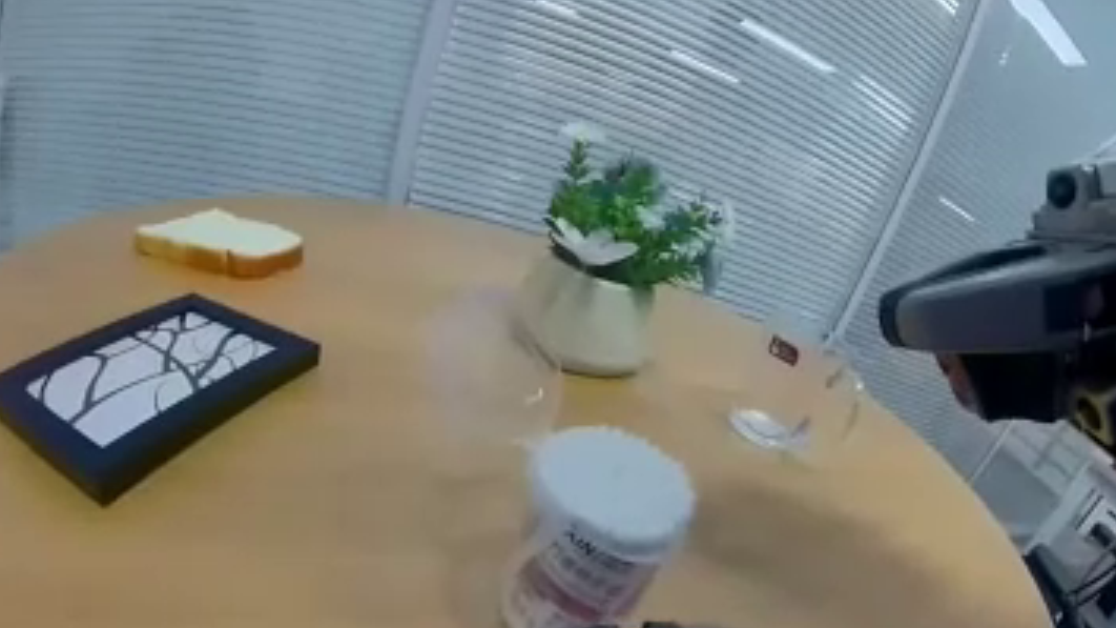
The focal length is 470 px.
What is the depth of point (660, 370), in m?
0.461
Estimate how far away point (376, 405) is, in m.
0.255
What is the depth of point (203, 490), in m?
0.157
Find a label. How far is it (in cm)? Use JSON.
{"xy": [578, 582], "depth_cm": 13.8}
